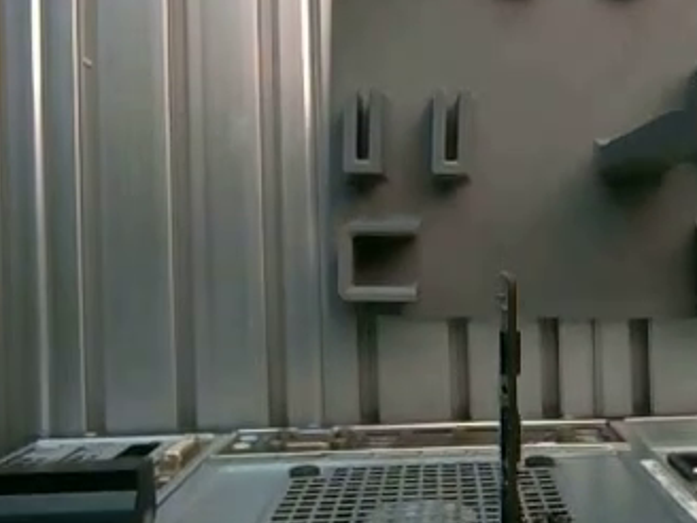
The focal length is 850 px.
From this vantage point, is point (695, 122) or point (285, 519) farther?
point (285, 519)

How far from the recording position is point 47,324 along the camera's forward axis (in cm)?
38.2

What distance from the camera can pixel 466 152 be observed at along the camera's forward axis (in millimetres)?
337

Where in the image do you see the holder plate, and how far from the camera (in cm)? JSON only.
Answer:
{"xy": [564, 62], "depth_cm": 35.1}

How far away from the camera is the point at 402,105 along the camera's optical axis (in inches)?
14.14

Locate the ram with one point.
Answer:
(508, 383)

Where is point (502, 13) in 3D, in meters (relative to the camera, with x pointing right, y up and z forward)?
(0.066, 0.107, 0.354)

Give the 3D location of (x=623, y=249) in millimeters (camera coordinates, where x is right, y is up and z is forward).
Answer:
(118, 5, 352)

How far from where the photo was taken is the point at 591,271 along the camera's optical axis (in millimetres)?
354

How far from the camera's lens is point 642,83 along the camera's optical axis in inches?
13.68

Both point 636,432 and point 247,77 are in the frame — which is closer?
point 636,432

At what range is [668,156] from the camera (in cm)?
25.5

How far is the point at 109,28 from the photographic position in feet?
1.237

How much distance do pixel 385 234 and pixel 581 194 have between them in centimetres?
8.9

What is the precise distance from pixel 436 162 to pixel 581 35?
0.088 meters

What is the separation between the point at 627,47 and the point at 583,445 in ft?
0.553

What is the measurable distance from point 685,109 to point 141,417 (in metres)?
0.260

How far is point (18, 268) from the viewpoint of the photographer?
1.256 ft
